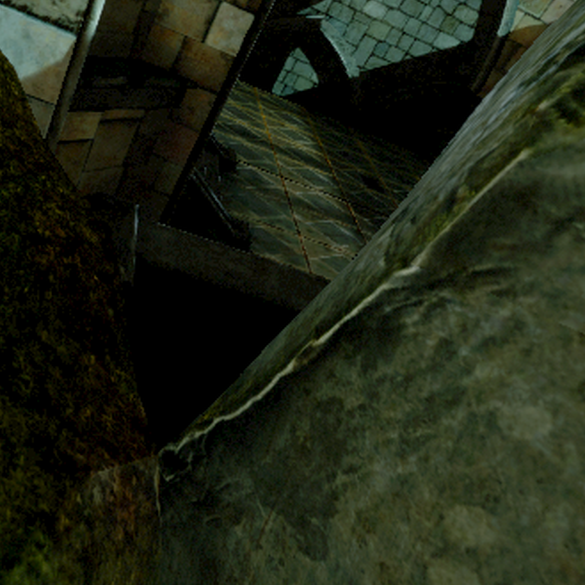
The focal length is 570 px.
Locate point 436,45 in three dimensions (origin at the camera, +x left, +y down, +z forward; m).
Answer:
(-3.53, -6.25, 14.18)

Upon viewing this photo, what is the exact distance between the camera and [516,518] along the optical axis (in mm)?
889

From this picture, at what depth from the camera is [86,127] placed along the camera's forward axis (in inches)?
181

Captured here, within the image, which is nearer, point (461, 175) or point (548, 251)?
point (548, 251)

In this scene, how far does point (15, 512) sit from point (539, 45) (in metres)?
1.55

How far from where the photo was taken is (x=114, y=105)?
4.61m

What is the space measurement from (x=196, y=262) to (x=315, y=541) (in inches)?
177

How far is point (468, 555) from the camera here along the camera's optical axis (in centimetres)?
94

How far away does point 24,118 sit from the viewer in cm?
123

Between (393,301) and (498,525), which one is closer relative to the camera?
(498,525)

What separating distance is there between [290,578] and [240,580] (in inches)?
7.3

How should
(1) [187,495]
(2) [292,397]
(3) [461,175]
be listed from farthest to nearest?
(1) [187,495] > (2) [292,397] > (3) [461,175]

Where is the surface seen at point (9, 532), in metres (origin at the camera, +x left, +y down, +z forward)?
(0.37, 0.31, 0.75)

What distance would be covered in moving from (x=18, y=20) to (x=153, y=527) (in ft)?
12.1

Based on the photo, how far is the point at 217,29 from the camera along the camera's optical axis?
493 cm

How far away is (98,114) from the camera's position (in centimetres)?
461

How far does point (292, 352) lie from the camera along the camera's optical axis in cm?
121

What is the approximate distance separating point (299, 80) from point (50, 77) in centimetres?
1109

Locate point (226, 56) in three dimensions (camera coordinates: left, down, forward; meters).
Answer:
(0.63, -2.26, 5.11)

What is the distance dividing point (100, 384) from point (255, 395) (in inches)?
14.0

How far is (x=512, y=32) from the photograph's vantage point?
46.8ft

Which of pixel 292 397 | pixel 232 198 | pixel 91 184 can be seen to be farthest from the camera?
pixel 232 198

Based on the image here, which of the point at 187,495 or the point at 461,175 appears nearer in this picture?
the point at 461,175
